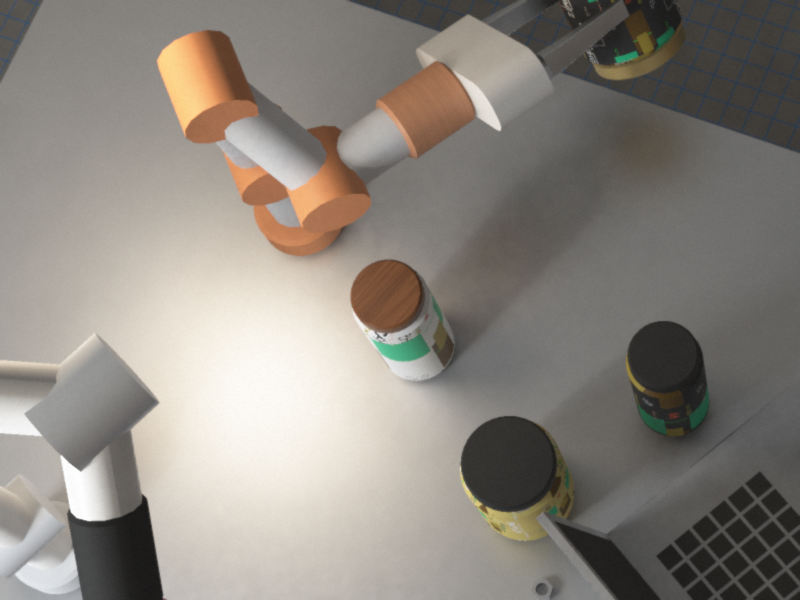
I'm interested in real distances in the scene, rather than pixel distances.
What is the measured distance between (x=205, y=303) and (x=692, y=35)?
1102mm

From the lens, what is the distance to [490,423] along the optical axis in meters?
1.571

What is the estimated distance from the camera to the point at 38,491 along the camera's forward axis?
1.647m

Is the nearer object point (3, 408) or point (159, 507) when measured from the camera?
point (3, 408)

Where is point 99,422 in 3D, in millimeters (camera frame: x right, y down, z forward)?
(-181, 74, 1191)

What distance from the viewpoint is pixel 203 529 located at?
171.6cm

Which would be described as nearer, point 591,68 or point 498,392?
point 498,392

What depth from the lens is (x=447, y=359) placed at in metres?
1.706

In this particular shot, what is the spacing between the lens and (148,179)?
1828 millimetres

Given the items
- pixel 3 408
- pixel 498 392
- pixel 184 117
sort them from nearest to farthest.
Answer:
pixel 3 408, pixel 184 117, pixel 498 392

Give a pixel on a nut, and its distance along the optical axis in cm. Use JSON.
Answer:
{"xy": [537, 585], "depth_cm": 164.0}

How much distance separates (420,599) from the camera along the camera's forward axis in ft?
5.452

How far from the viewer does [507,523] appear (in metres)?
1.588

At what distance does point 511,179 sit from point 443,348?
0.181 meters

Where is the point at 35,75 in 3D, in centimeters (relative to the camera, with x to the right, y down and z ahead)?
(-34.8, -21.4, 188.4)

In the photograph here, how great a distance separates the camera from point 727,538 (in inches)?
63.69

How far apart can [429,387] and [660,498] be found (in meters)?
0.225

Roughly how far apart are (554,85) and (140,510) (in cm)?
70.6
